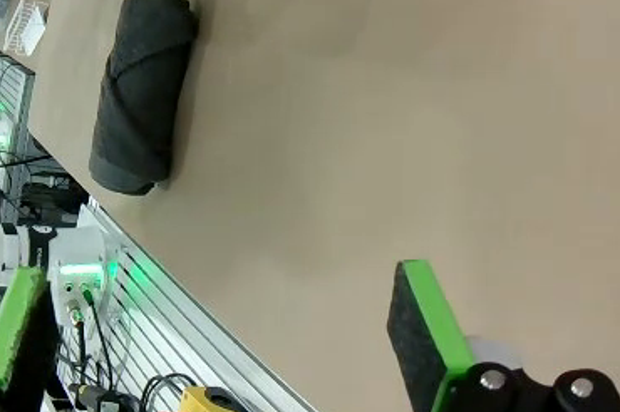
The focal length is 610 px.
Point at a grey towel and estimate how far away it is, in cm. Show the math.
Location: (143, 94)
Edges: (103, 81), (180, 96)
Size in the image = sqrt((180 - 103)**2 + (96 - 81)**2) = 78 px
True size ~ 7.9 cm
Distance from the camera = focal length * true size / size in the image = 610 * 7.9 / 78 = 61.8 cm
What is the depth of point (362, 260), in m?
0.377
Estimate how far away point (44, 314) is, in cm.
12.4
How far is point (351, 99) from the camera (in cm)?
40.8
